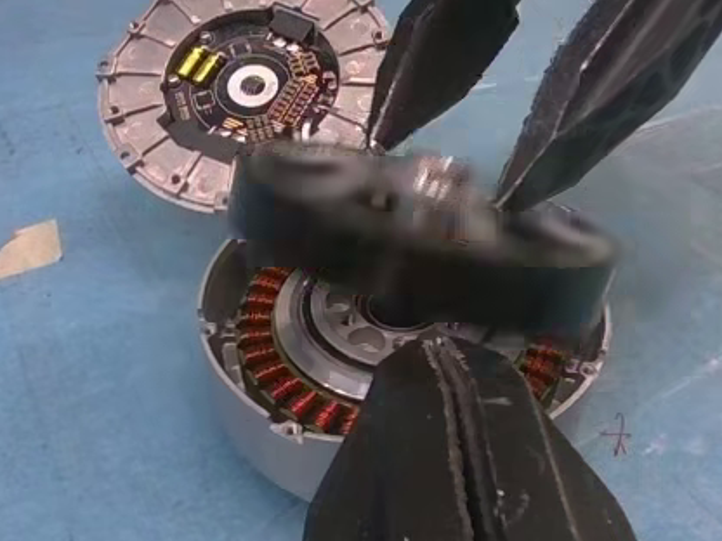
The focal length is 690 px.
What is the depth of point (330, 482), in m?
0.072
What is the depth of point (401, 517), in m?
0.063
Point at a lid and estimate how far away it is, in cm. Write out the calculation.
Location: (243, 56)
Opposite edges: (108, 136), (377, 10)
Apparent span = √((377 − 108)² + (136 − 10)²) = 297 px
Actual span ≈ 9.2 cm
Distance = focal length × actual span ÷ apparent span = 690 × 9.2 ÷ 297 = 21.4 cm
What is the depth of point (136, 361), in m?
0.190
